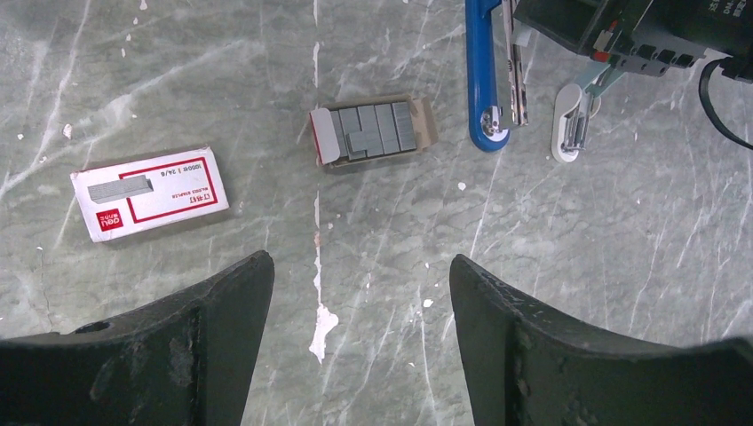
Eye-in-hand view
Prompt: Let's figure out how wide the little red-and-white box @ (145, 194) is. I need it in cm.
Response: 3.6 centimetres.

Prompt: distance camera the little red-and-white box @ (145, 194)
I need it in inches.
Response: 8.0 inches.

